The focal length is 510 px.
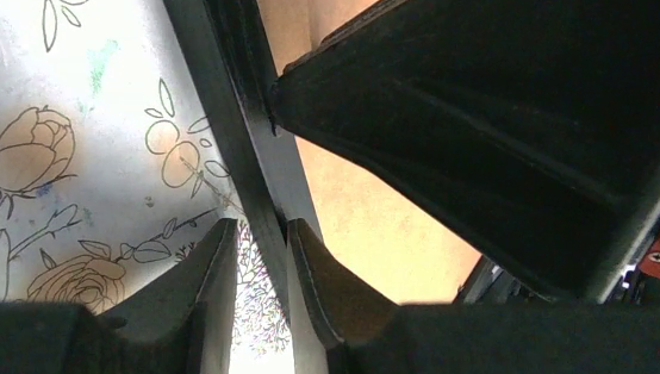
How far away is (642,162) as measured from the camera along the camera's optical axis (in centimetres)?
8.4

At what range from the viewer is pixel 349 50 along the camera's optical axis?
0.106 m

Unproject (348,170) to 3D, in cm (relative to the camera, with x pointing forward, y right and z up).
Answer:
(18.2, 0.6, 0.6)

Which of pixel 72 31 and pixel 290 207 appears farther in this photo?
pixel 290 207

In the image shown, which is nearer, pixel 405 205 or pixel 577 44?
pixel 577 44

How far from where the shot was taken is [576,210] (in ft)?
0.329

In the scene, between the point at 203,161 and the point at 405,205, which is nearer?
the point at 203,161

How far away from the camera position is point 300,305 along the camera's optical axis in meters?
0.090

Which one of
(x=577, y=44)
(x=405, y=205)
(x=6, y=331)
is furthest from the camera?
(x=405, y=205)

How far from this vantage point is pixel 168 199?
13.0 centimetres

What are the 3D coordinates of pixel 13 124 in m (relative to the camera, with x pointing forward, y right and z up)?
(0.093, -0.062, 0.012)

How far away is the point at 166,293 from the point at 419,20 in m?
0.066

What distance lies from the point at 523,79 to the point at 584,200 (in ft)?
0.083

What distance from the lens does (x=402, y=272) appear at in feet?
0.799

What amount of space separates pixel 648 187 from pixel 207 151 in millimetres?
98

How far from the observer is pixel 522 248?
10.1cm

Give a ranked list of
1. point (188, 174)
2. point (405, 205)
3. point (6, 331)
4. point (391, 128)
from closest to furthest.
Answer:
1. point (6, 331)
2. point (391, 128)
3. point (188, 174)
4. point (405, 205)

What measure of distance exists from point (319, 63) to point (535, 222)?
0.054m

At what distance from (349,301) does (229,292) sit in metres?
0.044

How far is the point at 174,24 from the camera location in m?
0.115

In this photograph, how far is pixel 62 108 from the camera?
100 mm

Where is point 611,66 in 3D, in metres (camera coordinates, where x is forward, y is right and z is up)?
(0.083, 0.043, 0.019)

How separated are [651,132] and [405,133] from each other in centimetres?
4.3
